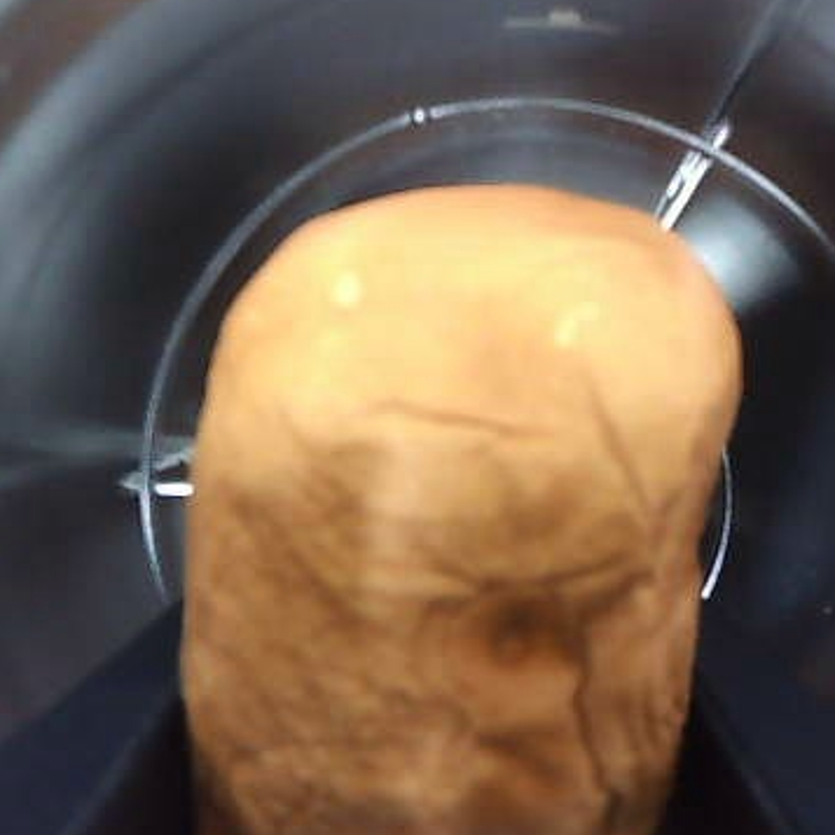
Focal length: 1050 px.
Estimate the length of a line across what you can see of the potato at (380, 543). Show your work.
Real size ~ 3.8 cm
Endpoints: (185, 536), (697, 556)
Apparent size = sqrt((697 - 185)**2 + (556 - 536)**2) = 512 px
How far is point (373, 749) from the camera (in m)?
0.071
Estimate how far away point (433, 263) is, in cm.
7.7
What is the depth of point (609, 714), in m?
0.073
